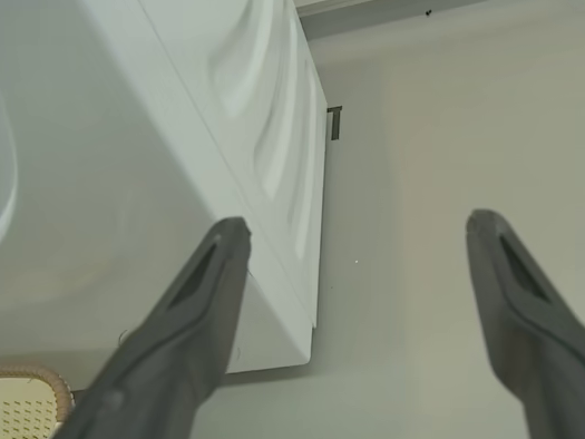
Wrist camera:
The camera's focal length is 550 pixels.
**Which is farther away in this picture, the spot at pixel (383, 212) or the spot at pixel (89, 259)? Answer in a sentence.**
The spot at pixel (383, 212) is more distant.

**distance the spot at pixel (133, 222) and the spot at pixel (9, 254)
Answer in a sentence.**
My estimate is 109 millimetres.

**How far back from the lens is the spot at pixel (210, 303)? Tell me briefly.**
Close to 88 millimetres.

